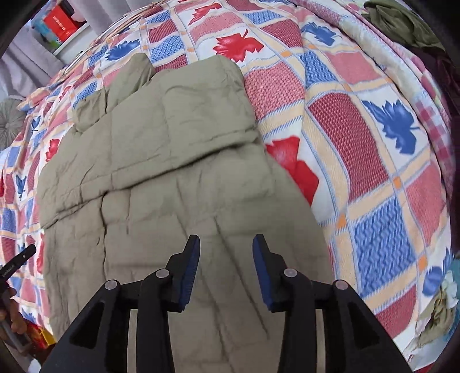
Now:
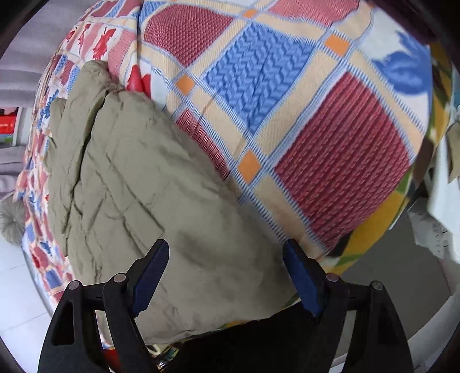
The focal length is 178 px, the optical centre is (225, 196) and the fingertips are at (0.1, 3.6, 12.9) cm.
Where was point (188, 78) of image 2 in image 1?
[344, 215]
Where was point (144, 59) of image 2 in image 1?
[308, 141]
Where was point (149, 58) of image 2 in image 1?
[316, 149]
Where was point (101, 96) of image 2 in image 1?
[247, 139]
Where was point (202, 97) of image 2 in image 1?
[346, 244]
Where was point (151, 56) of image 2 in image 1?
[322, 151]
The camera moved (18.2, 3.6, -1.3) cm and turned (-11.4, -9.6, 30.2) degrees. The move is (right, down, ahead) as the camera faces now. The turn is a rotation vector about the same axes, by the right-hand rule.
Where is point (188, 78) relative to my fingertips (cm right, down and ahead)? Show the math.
In image 1: (344, 215)
Lens distortion: too large to triangulate
Depth ≈ 15.1 cm
Right of the camera ≈ -3.8 cm
Down from the camera ≈ -12.1 cm
Offset = (right, down, depth) - fingertips = (-3.8, -12.1, 15.1) - (0.1, 3.6, 12.9) = (-3.9, -15.7, 2.2) cm
Between the fingers? no
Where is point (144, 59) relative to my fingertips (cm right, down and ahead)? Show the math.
In image 1: (308, 141)
Lens distortion: too large to triangulate
Depth ≈ 16.7 cm
Right of the camera ≈ -11.0 cm
Down from the camera ≈ -18.4 cm
Offset = (right, down, depth) - fingertips = (-11.0, -18.4, 16.7) - (0.1, 3.6, 12.9) = (-11.1, -22.0, 3.8) cm
Between the fingers? no
